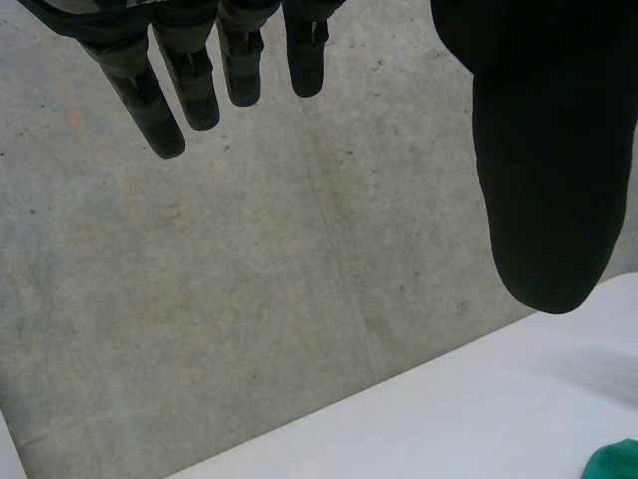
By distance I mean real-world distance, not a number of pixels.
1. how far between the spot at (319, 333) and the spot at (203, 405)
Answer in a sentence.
In the real scene, the spot at (319, 333) and the spot at (203, 405) are separated by 22.8 centimeters, point to point.
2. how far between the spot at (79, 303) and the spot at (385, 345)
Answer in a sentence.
In the real scene, the spot at (79, 303) and the spot at (385, 345) are separated by 52.5 centimeters, point to point.
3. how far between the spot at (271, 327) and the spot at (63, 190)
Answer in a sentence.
In the real scene, the spot at (271, 327) and the spot at (63, 190) are separated by 39.7 centimeters, point to point.
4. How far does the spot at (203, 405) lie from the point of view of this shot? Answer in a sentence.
The distance between the lens and the spot at (203, 405) is 65.3 centimeters.
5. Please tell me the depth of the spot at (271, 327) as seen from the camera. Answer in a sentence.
Along the camera's viewing axis, the spot at (271, 327) is 68.2 centimeters out.
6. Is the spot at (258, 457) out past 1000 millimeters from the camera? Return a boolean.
false
